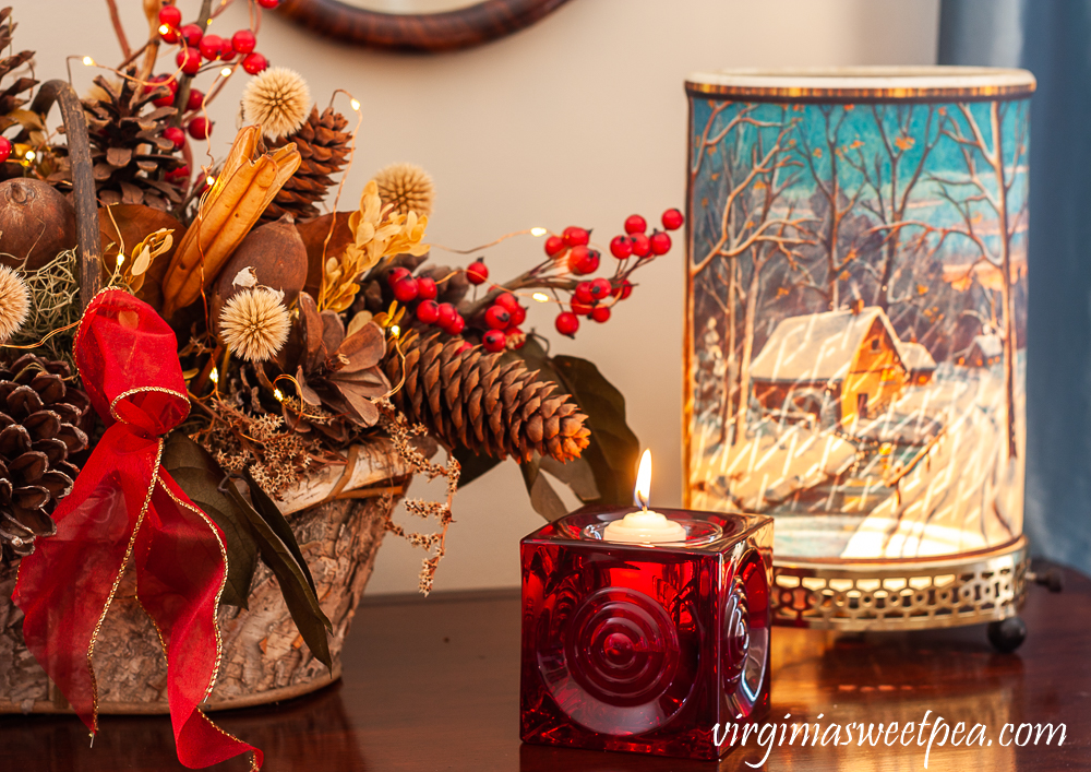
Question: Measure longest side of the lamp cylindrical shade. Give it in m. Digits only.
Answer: 0.250

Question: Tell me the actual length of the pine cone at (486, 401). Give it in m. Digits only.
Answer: 0.099

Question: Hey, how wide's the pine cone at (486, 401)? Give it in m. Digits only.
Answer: 0.045

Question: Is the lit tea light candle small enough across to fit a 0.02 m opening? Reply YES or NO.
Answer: NO

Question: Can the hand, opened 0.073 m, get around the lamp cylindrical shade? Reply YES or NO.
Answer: NO

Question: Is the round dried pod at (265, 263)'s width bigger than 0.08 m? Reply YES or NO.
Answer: NO

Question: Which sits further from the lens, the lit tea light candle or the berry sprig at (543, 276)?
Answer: berry sprig

